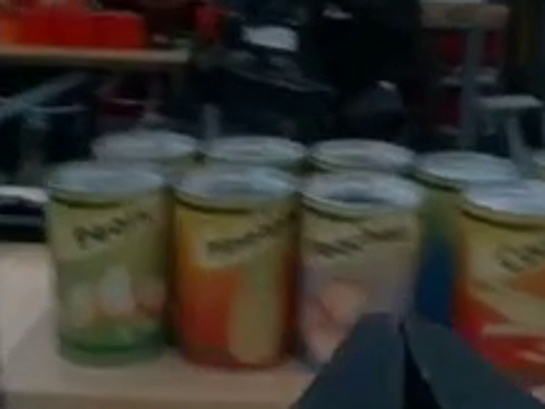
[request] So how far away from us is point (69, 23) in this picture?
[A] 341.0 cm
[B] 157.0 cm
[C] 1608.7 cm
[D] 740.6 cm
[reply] [A]
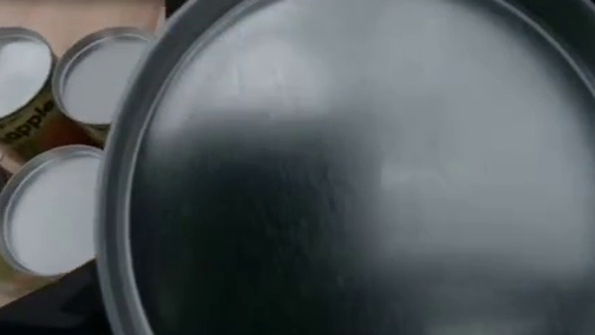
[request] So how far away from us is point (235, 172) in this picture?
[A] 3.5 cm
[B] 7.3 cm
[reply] [B]
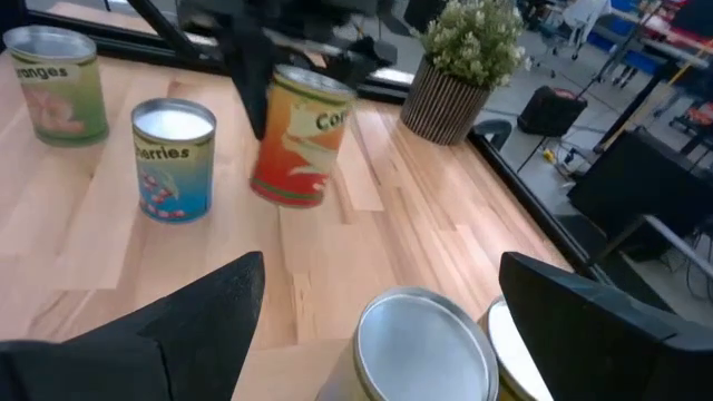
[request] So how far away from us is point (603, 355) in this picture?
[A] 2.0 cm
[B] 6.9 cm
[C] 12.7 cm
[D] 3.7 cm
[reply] [B]
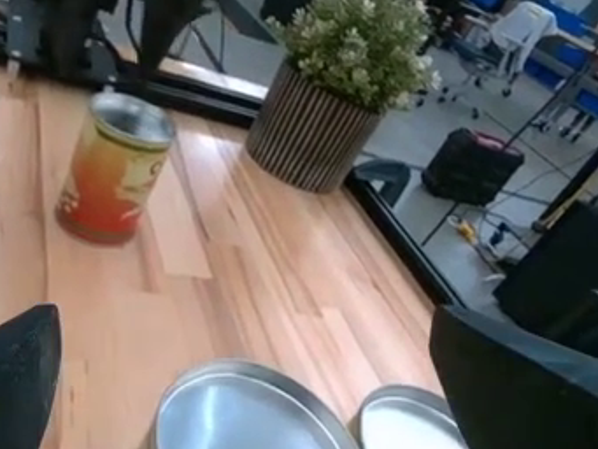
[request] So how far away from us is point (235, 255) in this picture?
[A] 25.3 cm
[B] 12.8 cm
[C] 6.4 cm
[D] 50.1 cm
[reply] [D]
